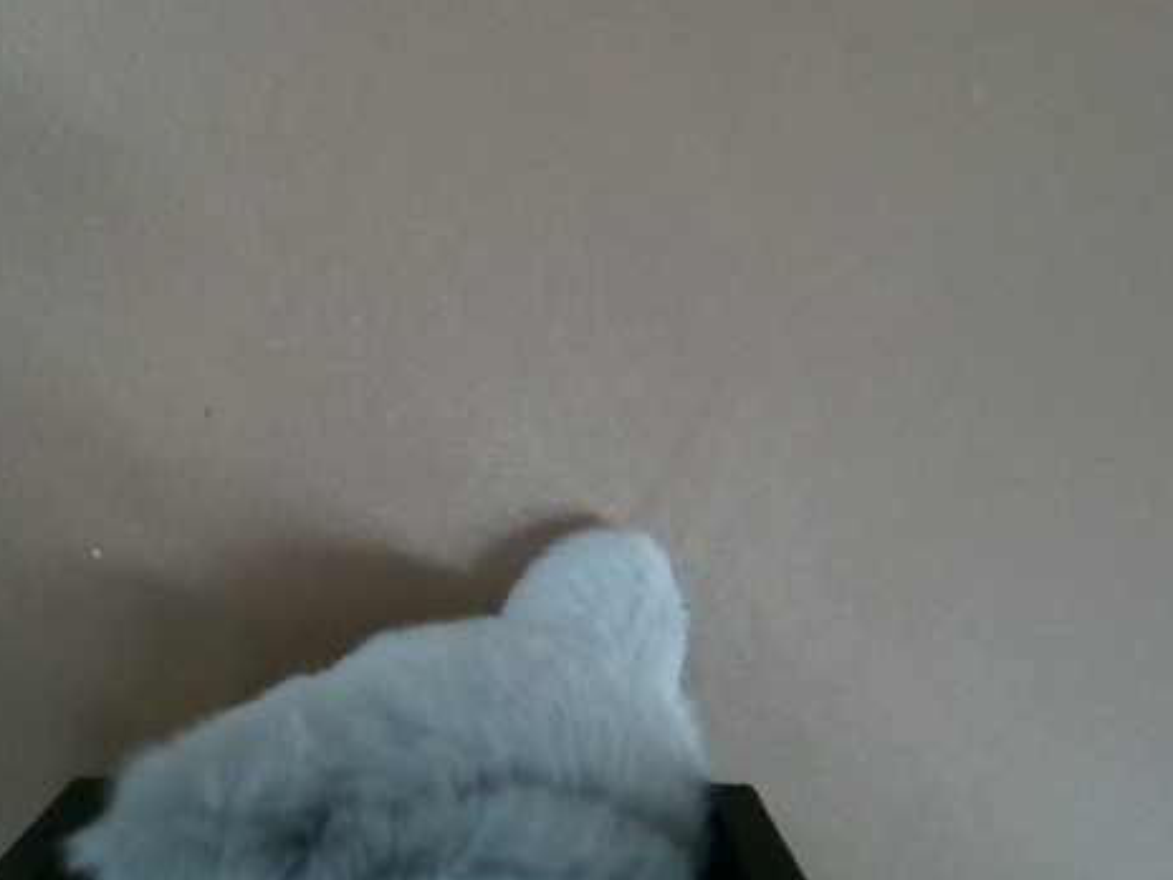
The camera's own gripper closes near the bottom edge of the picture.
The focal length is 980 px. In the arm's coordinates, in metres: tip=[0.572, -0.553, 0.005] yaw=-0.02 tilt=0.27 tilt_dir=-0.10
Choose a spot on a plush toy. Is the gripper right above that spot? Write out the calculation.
Plush toy: pixel (425, 855)
Going straight down, the gripper lands at: (414, 839)
Offset right in the image ≈ -0.005 m
Offset up in the image ≈ 0.016 m
Image right, in the arm's axes = (cos(yaw), sin(yaw)) = (cos(-0.02), sin(-0.02)) = (1.000, -0.020)
Image up, in the arm's axes = (-sin(yaw), cos(yaw)) = (0.020, 1.000)
Move = offset right × image right + offset up × image up = -0.005 × (1.000, -0.020) + 0.016 × (0.020, 1.000) = (-0.005, 0.016) m
New position = tip + move = (0.572, -0.553) + (-0.005, 0.016) = (0.567, -0.537) m
Distance to move = √((-0.005)² + 0.016²) = 0.017 m
Lined up (within 0.02 m)? 0.017 < 0.02, so yes
